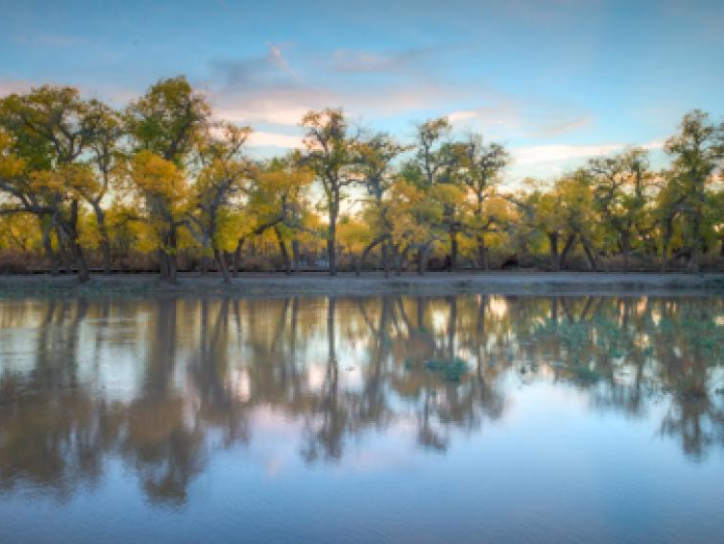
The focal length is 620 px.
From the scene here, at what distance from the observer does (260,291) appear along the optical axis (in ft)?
141

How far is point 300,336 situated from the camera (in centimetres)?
1951

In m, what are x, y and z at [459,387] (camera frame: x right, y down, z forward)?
(1.86, 2.20, 11.94)

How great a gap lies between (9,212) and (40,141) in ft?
23.9

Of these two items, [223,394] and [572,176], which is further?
[572,176]

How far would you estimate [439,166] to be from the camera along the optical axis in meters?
58.9

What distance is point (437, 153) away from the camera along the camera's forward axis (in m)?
58.6

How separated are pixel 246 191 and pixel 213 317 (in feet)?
59.4

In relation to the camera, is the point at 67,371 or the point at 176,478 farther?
the point at 67,371

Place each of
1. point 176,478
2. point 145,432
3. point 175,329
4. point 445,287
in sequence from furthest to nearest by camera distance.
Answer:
point 445,287, point 175,329, point 145,432, point 176,478

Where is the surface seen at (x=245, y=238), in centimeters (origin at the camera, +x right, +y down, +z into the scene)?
(-998, -284, 5282)

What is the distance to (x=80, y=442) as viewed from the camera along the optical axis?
8.27m

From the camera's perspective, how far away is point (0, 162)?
1553 inches

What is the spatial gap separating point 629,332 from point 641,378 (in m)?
8.37

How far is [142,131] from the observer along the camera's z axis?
4462cm

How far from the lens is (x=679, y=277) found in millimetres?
53206

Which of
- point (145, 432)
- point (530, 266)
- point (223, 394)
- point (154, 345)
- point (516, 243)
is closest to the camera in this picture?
point (145, 432)

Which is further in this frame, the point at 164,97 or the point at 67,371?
the point at 164,97

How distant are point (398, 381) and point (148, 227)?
35.2m

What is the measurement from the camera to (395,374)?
13.3 meters

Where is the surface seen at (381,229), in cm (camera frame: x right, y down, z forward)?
(151, -332, 4924)

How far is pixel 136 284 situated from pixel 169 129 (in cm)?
1157

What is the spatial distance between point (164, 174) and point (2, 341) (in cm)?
2374
